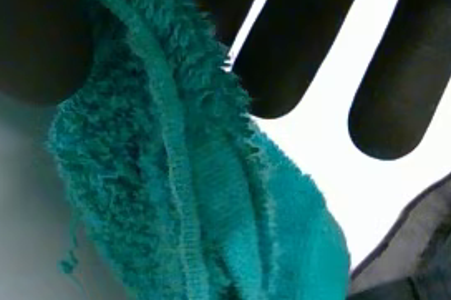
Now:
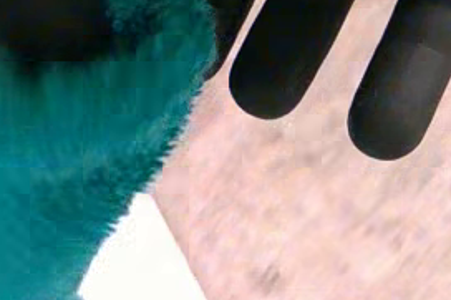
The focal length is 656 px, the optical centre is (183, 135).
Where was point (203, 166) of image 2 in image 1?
out of view
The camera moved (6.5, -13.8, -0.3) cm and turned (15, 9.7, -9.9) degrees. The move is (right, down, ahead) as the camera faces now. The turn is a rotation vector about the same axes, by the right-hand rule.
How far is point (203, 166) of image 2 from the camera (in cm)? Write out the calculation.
Match in image 1: out of view, so can't triangulate
Depth by eye ≈ 67.0 cm
